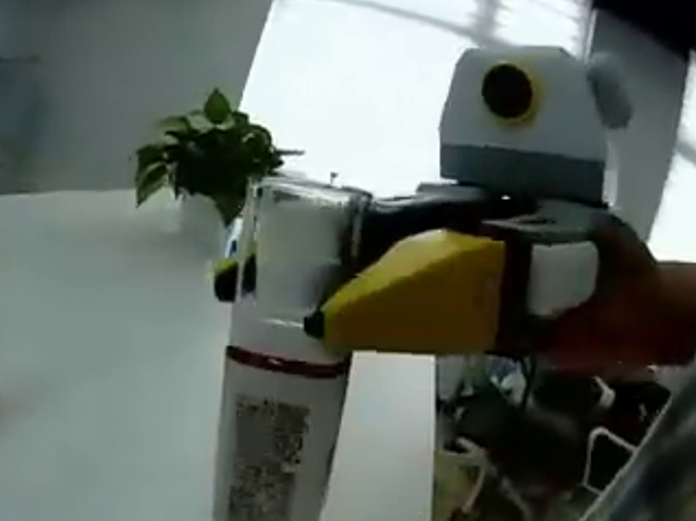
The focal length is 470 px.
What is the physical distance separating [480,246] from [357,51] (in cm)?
255.3

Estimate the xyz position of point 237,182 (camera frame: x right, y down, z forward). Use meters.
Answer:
(-0.249, -0.184, 1.043)

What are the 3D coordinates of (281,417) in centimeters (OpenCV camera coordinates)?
(-1.5, 3.6, 10.3)

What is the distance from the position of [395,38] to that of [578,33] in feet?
3.605

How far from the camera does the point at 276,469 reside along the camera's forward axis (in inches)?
4.11

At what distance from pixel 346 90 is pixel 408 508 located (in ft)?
7.615

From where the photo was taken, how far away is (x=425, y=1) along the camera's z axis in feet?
7.565

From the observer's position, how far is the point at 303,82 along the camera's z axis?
2427 millimetres

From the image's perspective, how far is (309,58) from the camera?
7.901ft

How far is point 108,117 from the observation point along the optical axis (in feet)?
8.241

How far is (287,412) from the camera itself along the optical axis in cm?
10.3

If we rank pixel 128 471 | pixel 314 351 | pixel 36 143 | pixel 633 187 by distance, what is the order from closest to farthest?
1. pixel 314 351
2. pixel 128 471
3. pixel 633 187
4. pixel 36 143

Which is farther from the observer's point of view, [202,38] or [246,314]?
[202,38]

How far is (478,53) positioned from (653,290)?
0.132m

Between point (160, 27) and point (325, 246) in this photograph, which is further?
point (160, 27)

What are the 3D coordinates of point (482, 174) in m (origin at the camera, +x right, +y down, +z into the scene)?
(0.058, -0.038, 0.192)

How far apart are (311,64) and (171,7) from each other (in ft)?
3.167

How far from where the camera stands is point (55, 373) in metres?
0.401

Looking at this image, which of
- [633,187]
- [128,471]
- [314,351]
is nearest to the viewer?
[314,351]

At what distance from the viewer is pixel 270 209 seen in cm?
10.2

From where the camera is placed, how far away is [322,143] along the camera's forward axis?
2465mm

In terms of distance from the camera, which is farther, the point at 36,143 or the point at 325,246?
the point at 36,143

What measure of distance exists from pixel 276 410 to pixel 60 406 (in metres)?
0.370
